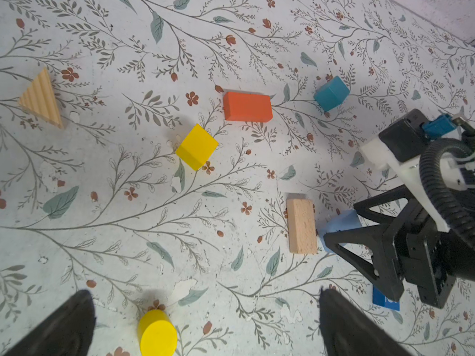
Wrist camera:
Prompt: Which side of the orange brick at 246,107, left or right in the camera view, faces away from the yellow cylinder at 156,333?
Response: right

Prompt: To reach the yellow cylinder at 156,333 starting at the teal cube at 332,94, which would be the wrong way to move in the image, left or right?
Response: right

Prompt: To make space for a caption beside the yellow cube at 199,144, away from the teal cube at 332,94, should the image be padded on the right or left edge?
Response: left

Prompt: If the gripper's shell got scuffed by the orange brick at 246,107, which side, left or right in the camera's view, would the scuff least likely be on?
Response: left

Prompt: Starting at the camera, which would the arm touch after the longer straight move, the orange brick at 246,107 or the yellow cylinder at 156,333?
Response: the orange brick

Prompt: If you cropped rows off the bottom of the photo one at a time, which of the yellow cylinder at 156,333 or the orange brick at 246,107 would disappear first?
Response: the yellow cylinder

